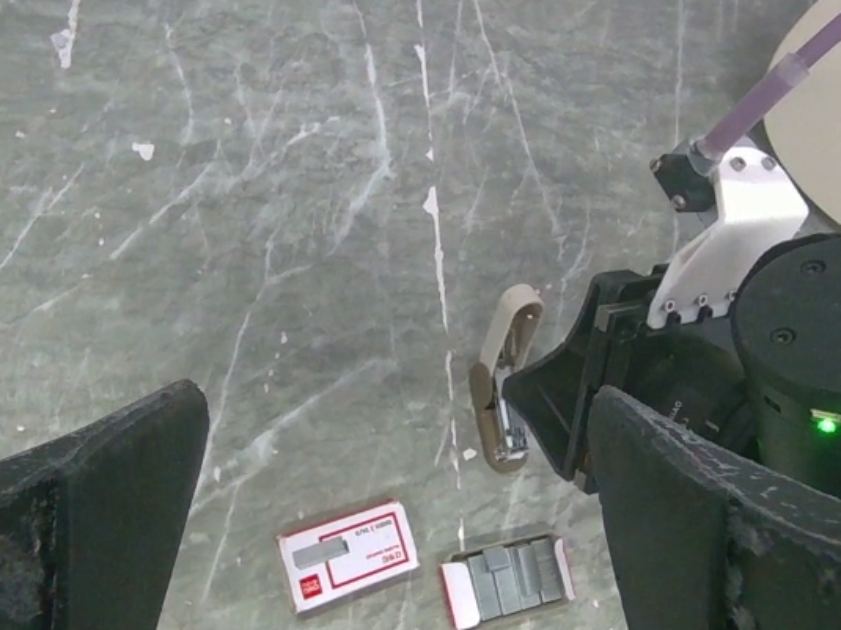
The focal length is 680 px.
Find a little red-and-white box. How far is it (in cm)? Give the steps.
Location: (348, 555)
Edges: (287, 575), (411, 535)
Apparent span = √((411 - 287)² + (575 - 535)²) = 130 px
Physical span ≈ 6.7 cm
Depth = focal length × physical span / apparent span = 680 × 6.7 / 130 = 35.0 cm
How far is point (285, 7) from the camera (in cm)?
45.5
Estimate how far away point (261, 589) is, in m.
0.344
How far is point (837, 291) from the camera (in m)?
0.180
